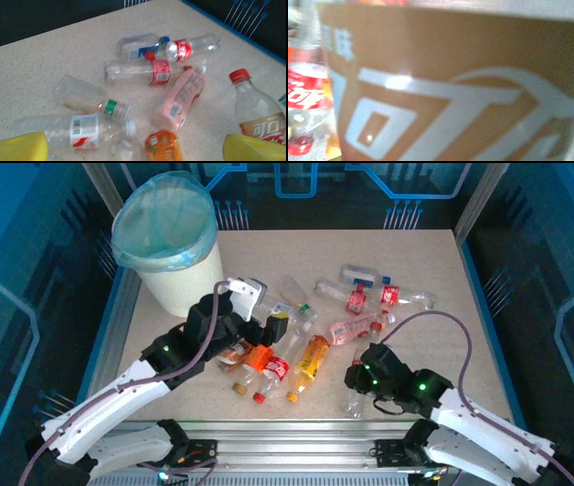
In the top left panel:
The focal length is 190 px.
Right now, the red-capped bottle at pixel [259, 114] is 27.8 cm from the gripper tips.
